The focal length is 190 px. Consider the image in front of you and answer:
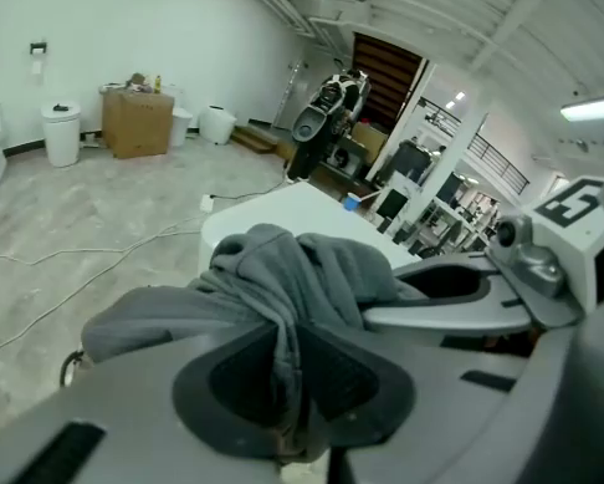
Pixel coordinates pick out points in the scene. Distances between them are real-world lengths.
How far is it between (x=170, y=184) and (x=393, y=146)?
11.127 feet

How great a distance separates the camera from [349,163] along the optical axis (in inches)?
121.39

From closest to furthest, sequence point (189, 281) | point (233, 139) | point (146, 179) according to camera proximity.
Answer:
point (189, 281) < point (146, 179) < point (233, 139)

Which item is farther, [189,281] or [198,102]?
[198,102]

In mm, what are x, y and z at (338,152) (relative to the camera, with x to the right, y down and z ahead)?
(622, -1480, 2883)

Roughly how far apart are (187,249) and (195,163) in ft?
4.28

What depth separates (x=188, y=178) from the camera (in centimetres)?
152.1

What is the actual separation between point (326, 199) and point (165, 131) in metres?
1.89

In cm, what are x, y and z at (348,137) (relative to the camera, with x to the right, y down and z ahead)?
(73.2, -159.3, 259.1)

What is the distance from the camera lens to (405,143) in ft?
8.57

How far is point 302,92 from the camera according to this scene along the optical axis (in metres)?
4.08

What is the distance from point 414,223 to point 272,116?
389.5 cm

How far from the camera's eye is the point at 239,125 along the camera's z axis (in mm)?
3242

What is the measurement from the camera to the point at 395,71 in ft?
8.02

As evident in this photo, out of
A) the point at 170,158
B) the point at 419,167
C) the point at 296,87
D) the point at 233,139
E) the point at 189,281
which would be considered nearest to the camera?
the point at 189,281

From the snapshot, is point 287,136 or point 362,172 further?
point 287,136

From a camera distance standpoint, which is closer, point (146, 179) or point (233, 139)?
point (146, 179)

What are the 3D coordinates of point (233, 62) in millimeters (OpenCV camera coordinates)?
(-1084, -2886, 2145)

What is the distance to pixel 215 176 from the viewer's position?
5.780 ft

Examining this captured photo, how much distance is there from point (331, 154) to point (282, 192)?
7.848ft

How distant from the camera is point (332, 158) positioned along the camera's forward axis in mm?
2811

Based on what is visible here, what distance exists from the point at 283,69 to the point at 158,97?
317.4 cm

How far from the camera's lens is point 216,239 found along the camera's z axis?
42.5cm
